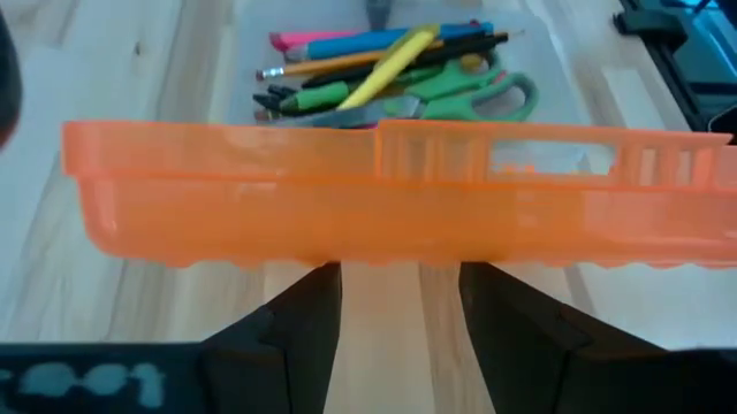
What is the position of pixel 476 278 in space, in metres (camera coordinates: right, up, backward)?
(0.026, -0.017, -0.093)

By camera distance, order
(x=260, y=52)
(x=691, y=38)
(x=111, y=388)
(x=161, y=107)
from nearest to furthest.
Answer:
(x=111, y=388) < (x=161, y=107) < (x=260, y=52) < (x=691, y=38)

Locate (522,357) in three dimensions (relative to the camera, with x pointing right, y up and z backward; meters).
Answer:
(0.030, -0.029, -0.073)

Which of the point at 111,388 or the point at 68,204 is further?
the point at 68,204

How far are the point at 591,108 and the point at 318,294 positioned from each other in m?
0.295

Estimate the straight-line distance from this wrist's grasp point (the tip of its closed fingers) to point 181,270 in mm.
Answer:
149

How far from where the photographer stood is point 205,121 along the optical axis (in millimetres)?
246

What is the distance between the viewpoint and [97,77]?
0.837 ft

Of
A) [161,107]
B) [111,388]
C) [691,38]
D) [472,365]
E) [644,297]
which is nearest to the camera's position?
[111,388]

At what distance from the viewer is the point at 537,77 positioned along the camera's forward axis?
0.979 feet

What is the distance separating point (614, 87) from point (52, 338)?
0.411 meters

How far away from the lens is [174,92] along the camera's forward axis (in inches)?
9.99

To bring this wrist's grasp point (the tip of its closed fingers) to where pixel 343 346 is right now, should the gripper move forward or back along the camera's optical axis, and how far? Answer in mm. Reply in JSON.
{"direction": "forward", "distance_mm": 85}

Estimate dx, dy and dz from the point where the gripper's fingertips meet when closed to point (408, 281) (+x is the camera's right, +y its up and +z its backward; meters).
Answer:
(0.011, -0.021, -0.104)

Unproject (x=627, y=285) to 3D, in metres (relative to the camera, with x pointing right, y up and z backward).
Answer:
(0.155, -0.045, -0.225)

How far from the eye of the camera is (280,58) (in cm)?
28.0

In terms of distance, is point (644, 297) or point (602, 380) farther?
point (644, 297)

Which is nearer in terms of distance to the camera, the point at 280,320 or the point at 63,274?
the point at 280,320

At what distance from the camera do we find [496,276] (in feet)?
0.297

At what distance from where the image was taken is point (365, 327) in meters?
0.200

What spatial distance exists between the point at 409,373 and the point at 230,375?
0.171 meters

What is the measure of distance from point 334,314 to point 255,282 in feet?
0.416

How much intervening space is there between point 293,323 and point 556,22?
1.230 ft

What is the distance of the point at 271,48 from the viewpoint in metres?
0.284

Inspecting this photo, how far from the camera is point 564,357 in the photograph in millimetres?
60

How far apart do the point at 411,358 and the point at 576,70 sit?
0.883 feet

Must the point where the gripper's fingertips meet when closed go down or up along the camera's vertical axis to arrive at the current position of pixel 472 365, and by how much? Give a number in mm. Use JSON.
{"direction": "down", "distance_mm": 62}
